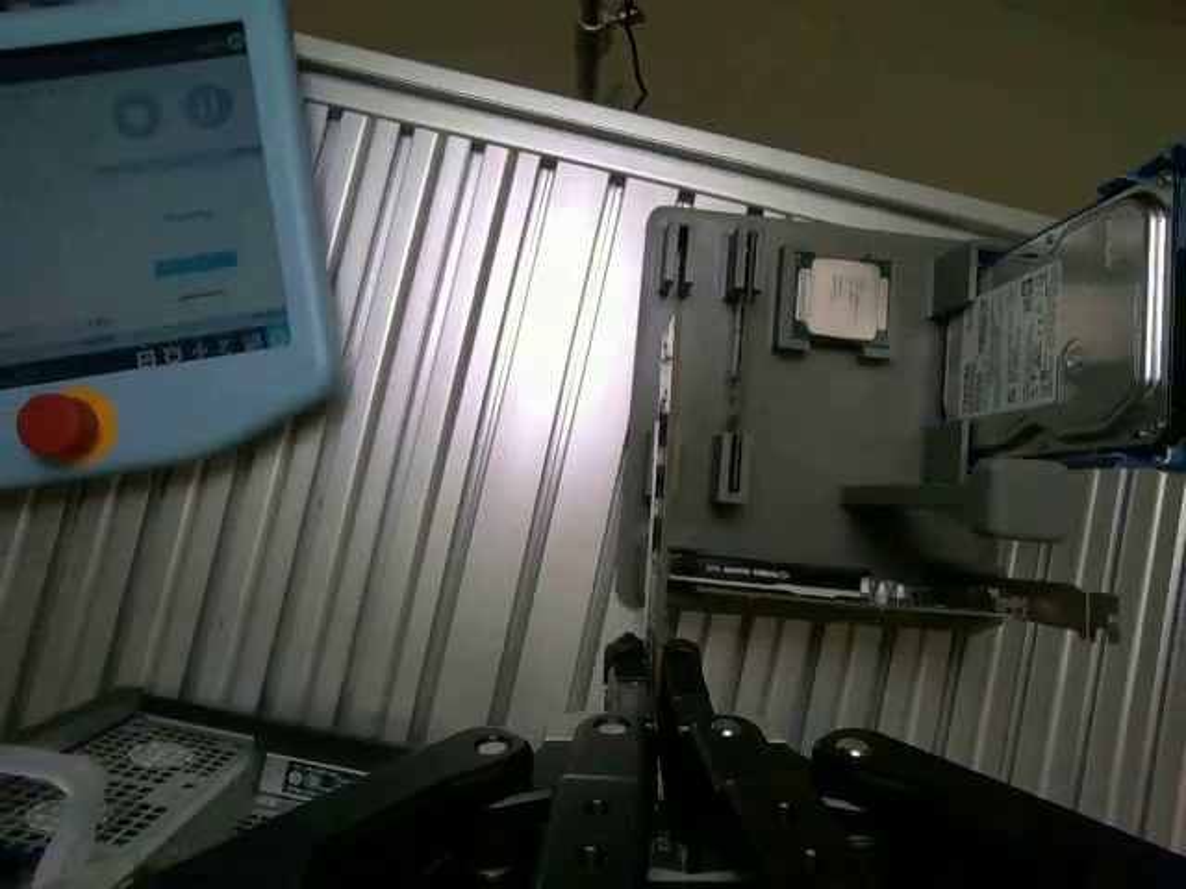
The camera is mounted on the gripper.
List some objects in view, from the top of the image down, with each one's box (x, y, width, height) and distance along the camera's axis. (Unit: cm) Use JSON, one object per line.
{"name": "light blue tablet controller", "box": [0, 0, 337, 487], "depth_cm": 35.1}
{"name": "silver hard drive", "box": [945, 180, 228, 276], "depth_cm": 29.8}

